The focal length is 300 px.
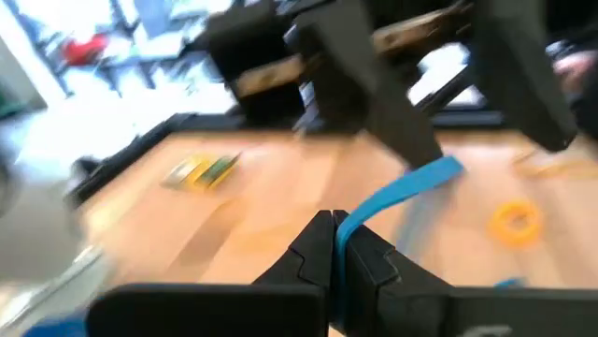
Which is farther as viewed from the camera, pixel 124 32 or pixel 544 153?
pixel 124 32

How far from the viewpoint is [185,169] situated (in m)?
0.497

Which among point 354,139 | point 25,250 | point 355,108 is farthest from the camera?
point 354,139

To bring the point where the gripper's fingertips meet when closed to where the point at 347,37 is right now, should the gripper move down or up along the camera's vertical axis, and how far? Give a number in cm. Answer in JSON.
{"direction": "up", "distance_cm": 7.2}

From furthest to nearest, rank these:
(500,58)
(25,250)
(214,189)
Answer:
(214,189), (25,250), (500,58)

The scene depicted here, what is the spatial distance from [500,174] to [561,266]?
0.456 ft

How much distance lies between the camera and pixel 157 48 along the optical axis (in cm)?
275.4

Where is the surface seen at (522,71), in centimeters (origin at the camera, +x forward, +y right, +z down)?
(10.3, 7.6, -3.4)

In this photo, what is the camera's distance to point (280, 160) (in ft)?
1.615

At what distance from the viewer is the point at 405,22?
0.142 meters

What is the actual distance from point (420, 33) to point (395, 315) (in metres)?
0.133

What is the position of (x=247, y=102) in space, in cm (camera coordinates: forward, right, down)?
(15.8, -2.8, -3.6)

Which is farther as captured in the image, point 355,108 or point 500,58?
point 355,108

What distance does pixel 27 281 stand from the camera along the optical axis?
0.293 metres

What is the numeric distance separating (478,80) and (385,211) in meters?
0.235

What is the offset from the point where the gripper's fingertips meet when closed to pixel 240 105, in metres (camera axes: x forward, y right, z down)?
(0.045, -0.041, -0.053)

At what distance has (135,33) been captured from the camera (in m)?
3.074

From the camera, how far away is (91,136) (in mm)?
2917

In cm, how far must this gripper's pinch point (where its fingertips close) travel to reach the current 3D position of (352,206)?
26.7

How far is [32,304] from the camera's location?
30.7cm

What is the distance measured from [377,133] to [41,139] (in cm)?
406.7

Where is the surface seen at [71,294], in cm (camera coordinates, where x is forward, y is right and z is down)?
(31.6, -24.3, 13.0)

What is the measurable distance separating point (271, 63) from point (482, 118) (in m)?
0.426

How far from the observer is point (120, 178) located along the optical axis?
52.8 centimetres

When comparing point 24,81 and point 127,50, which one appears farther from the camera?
point 24,81

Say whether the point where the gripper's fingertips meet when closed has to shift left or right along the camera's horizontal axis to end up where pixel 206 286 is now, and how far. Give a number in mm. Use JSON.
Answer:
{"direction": "left", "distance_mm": 21}

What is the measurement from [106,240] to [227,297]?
1.460ft
